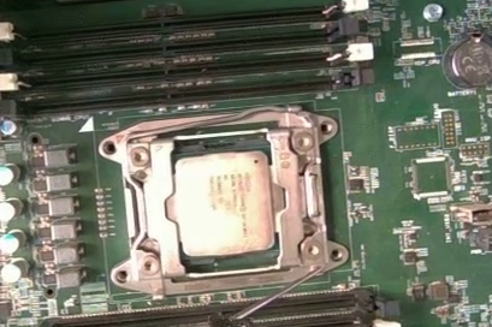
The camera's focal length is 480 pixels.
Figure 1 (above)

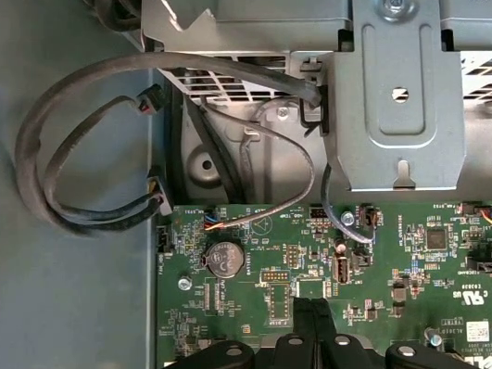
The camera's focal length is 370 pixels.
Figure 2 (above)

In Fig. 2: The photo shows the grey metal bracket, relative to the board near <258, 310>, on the right.
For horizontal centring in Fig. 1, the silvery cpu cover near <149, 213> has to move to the right.
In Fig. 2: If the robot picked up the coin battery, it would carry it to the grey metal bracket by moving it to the right in the frame.
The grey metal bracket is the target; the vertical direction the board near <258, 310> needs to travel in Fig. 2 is up.
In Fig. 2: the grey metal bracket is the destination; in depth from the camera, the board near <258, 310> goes closer
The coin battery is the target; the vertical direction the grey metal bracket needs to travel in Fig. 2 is down.
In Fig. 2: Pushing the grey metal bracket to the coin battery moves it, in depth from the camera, farther
